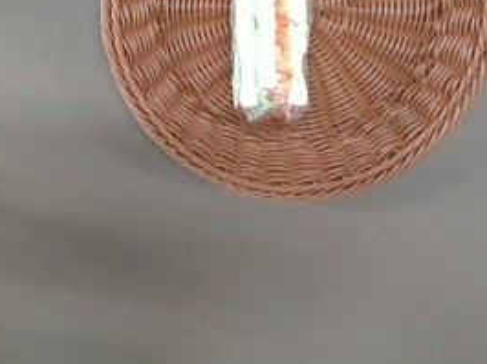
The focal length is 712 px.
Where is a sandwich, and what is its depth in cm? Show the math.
Position in the image: (271, 22)
Edges: (231, 24), (308, 24)
Span in the image = 308 - 231 = 77 px
True span: about 5.5 cm
Distance from the camera = focal length * true span / span in the image = 712 * 5.5 / 77 = 50.9 cm
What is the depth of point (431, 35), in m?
0.553
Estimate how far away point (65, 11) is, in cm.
59.3
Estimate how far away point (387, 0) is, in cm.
55.0
